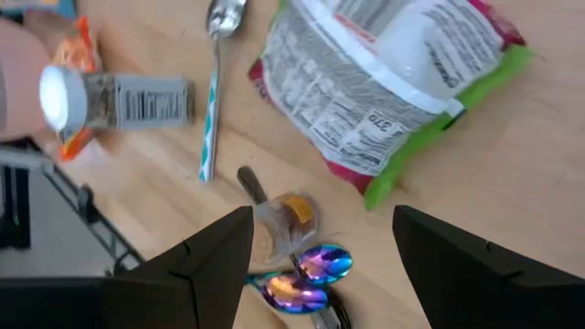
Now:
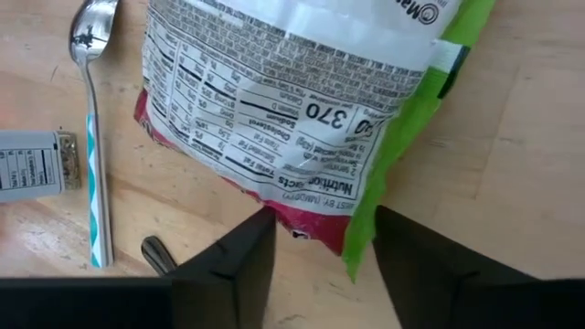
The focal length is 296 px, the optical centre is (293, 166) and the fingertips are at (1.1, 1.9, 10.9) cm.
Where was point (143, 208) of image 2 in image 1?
[241, 147]
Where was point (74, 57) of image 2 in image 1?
[207, 29]
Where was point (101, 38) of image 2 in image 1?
[231, 20]
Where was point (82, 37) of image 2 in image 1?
[217, 15]
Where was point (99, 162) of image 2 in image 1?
[215, 109]
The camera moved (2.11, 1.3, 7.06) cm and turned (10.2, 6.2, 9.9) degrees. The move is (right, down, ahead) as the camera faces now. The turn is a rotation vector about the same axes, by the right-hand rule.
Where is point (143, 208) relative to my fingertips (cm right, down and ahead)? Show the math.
Match in image 1: (241, 147)
Lens distortion: small
With the camera's turn undone = (241, 147) rotated by (-10.2, -6.2, -9.9) degrees = (209, 212)
Shift in x = 209 − 143 = 66 px
Pixels from centre = 209 − 293 = -84 px
Depth = (focal length × move right − pixels from centre × move ahead) / shift = (296 × 2.11 − (-84) × 7.06) / 66 = (624.56 − (-593.04)) / 66 = 1217.6 / 66 = 18.4 cm
Right of the camera = (x − centre x) × depth / focal length = (143 − 293) × 18.4 / 296 = -9.3 cm
Down from the camera = (y − centre y) × depth / focal length = (208 − 166) × 18.4 / 296 = 2.6 cm
Offset = (right, down, depth) − fingertips = (-9.3, 2.6, 18.4) − (1.1, 1.9, 10.9) = (-10.4, 0.7, 7.5) cm
Between the fingers? no
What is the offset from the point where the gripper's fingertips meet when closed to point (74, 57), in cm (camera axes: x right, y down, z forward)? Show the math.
Match in image 1: (207, 29)
Lens distortion: small
With the camera's turn undone = (207, 29) rotated by (-10.2, -6.2, -9.9) degrees = (160, 103)
Shift in x = 160 − 74 = 86 px
Pixels from centre = 160 − 293 = -133 px
Depth = (focal length × move right − pixels from centre × move ahead) / shift = (296 × 2.11 − (-133) × 7.06) / 86 = (624.56 − (-938.98)) / 86 = 1563.54 / 86 = 18.2 cm
Right of the camera ≈ -13.7 cm
Down from the camera ≈ -6.8 cm
Offset = (right, down, depth) − fingertips = (-13.7, -6.8, 18.2) − (1.1, 1.9, 10.9) = (-14.8, -8.7, 7.3) cm
Between the fingers? no
